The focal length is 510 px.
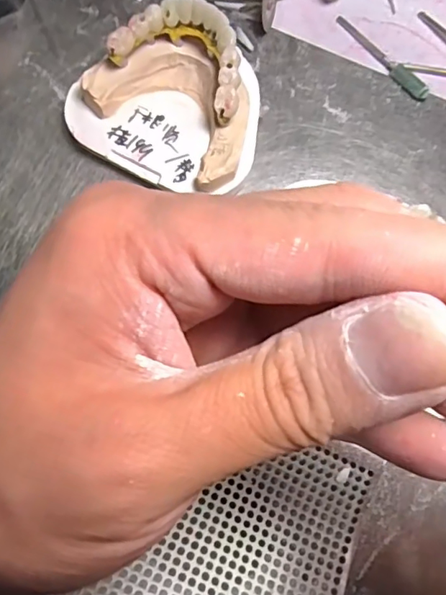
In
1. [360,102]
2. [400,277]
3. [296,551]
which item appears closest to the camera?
[400,277]

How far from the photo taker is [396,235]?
8.0 cm

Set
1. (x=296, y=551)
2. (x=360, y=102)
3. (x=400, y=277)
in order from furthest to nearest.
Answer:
(x=360, y=102) > (x=296, y=551) > (x=400, y=277)

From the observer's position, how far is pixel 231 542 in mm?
177

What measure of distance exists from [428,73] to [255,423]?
0.665 ft

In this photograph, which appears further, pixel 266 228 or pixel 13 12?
pixel 13 12

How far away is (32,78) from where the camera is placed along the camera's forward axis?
0.23m

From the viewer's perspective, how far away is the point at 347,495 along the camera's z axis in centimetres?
18.9

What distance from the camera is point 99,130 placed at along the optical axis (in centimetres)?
21.0

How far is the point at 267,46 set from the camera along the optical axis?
0.23 metres

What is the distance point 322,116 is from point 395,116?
0.03 metres

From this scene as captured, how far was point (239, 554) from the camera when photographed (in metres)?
0.17

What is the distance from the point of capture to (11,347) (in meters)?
0.09

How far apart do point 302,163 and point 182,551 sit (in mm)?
157

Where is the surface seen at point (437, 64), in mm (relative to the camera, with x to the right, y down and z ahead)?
(95, -103, 229)

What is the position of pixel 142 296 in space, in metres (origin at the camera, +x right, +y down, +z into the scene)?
(-0.014, 0.000, 0.091)

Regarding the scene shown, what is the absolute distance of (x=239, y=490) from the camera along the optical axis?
0.607 feet

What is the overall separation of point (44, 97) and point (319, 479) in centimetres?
19.5

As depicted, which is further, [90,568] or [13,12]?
[13,12]

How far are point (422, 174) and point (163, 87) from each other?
4.53 inches

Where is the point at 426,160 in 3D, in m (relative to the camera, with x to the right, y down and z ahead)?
(0.087, -0.058, 0.220)

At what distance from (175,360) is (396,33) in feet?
0.68

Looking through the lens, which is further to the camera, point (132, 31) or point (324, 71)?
point (324, 71)
